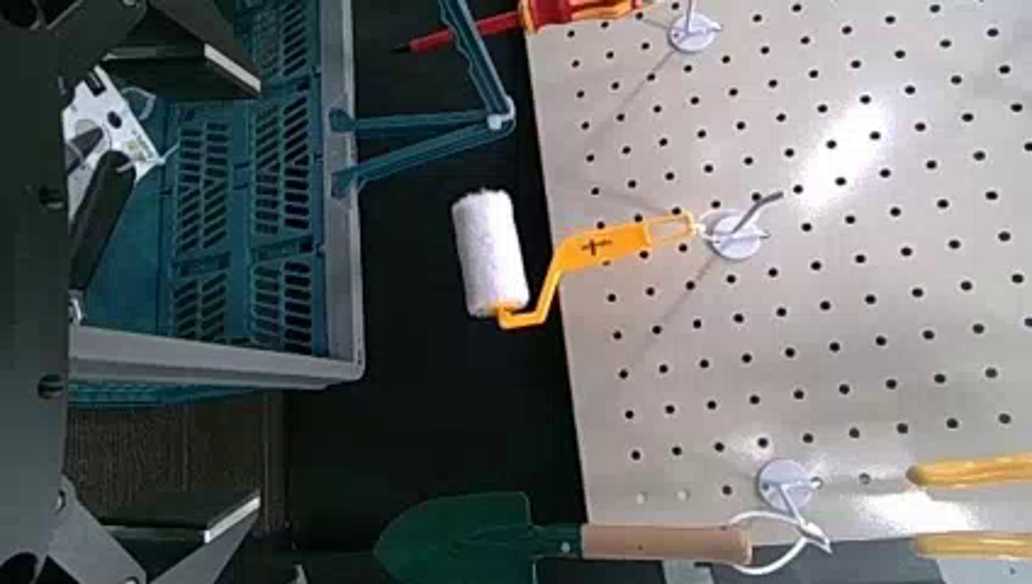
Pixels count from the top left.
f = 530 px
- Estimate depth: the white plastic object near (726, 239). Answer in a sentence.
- The camera sees the white plastic object near (726, 239) at a depth of 15.2 inches.
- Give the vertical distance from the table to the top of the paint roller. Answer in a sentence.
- Measured up from the table, the highest point of the paint roller is at 3.8 inches.
